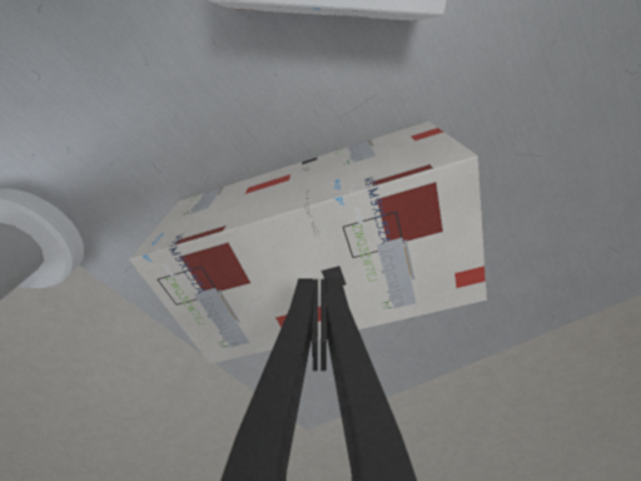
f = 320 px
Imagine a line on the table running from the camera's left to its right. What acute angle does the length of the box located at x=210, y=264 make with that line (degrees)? 18 degrees
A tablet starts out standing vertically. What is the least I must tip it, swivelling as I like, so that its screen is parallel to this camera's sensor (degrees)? 58 degrees
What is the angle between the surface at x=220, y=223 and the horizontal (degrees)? 90 degrees
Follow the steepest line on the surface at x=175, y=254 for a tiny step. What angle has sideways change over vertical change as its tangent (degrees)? 89 degrees
